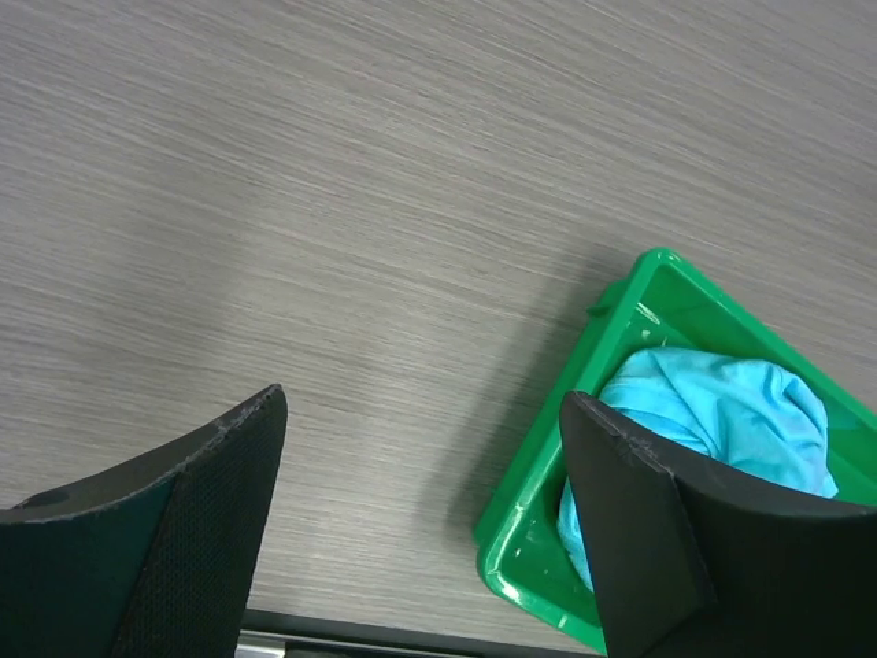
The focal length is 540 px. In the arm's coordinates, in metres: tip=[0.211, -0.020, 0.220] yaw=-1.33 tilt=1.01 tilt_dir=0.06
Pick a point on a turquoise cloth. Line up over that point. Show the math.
Turquoise cloth: pixel (747, 414)
Where the gripper would land: (343, 393)
Gap right in the picture ≈ 0.268 m
Gap up in the picture ≈ -0.015 m
Picture right, in the arm's axes = (cos(yaw), sin(yaw)) = (cos(-1.33), sin(-1.33)) = (0.238, -0.971)
Picture up, in the arm's axes = (-sin(yaw), cos(yaw)) = (0.971, 0.238)
Move = gap right * picture right + gap up * picture up = 0.268 * (0.238, -0.971) + (-0.015) * (0.971, 0.238) = (0.049, -0.264) m
New position = tip + move = (0.211, -0.020) + (0.049, -0.264) = (0.260, -0.284) m
Distance to move = sqrt(0.049^2 + (-0.264)^2) = 0.269 m
Lined up already (within 0.02 m)? 0.269 >= 0.02, so no
